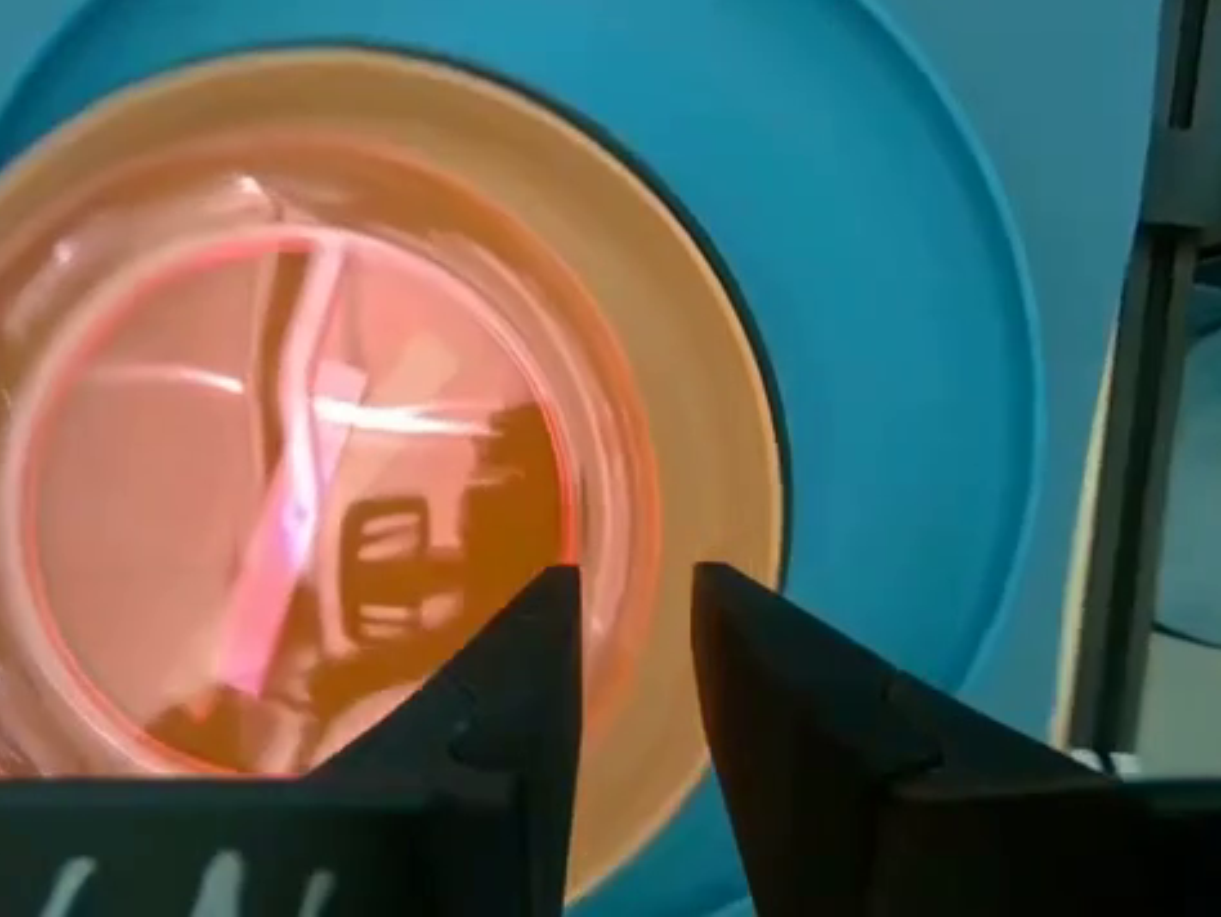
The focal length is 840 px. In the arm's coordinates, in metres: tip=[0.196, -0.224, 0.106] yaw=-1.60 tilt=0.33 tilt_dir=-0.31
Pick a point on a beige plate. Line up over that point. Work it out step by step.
Beige plate: pixel (714, 415)
Where the gripper would land: (571, 543)
Gap right in the picture: about 0.028 m
Gap up in the picture: about 0.026 m
Picture right, in the arm's axes = (cos(yaw), sin(yaw)) = (cos(-1.60), sin(-1.60)) = (-0.029, -1.000)
Picture up, in the arm's axes = (-sin(yaw), cos(yaw)) = (1.000, -0.029)
Move = gap right * picture right + gap up * picture up = 0.028 * (-0.029, -1.000) + 0.026 * (1.000, -0.029) = (0.025, -0.029) m
New position = tip + move = (0.196, -0.224) + (0.025, -0.029) = (0.221, -0.253) m
Length of the move = sqrt(0.025^2 + (-0.029)^2) = 0.038 m
Lined up already (within 0.02 m)? 0.038 >= 0.02, so no
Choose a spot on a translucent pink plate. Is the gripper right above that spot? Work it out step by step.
Translucent pink plate: pixel (276, 467)
Where the gripper would land: (571, 543)
Gap right in the picture: about -0.061 m
Gap up in the picture: about 0.016 m
Picture right, in the arm's axes = (cos(yaw), sin(yaw)) = (cos(-1.60), sin(-1.60)) = (-0.029, -1.000)
Picture up, in the arm's axes = (-sin(yaw), cos(yaw)) = (1.000, -0.029)
Move = gap right * picture right + gap up * picture up = -0.061 * (-0.029, -1.000) + 0.016 * (1.000, -0.029) = (0.018, 0.061) m
New position = tip + move = (0.196, -0.224) + (0.018, 0.061) = (0.214, -0.163) m
Length of the move = sqrt(0.018^2 + 0.061^2) = 0.064 m
Lined up (within 0.02 m)? 0.064 >= 0.02, so no
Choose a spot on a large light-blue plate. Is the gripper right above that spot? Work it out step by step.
Large light-blue plate: pixel (933, 300)
Where the gripper would land: (571, 543)
Gap right in the picture: about 0.087 m
Gap up in the picture: about 0.054 m
Picture right, in the arm's axes = (cos(yaw), sin(yaw)) = (cos(-1.60), sin(-1.60)) = (-0.029, -1.000)
Picture up, in the arm's axes = (-sin(yaw), cos(yaw)) = (1.000, -0.029)
Move = gap right * picture right + gap up * picture up = 0.087 * (-0.029, -1.000) + 0.054 * (1.000, -0.029) = (0.051, -0.089) m
New position = tip + move = (0.196, -0.224) + (0.051, -0.089) = (0.247, -0.313) m
Length of the move = sqrt(0.051^2 + (-0.089)^2) = 0.103 m
Lined up (within 0.02 m)? 0.103 >= 0.02, so no
